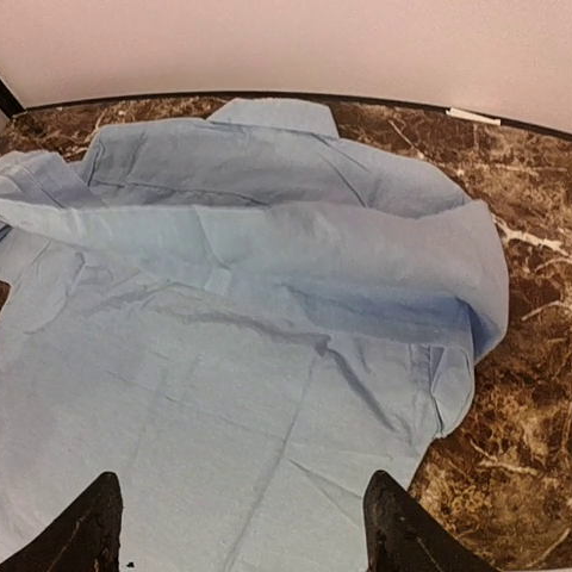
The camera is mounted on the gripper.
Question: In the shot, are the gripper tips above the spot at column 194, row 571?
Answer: yes

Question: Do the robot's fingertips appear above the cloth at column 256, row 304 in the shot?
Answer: no

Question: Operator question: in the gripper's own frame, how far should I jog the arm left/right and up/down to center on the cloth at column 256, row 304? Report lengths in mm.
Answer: 11 millimeters to the right, 71 millimeters down

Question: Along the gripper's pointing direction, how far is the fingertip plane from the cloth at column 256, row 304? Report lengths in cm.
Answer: 23.5 centimeters

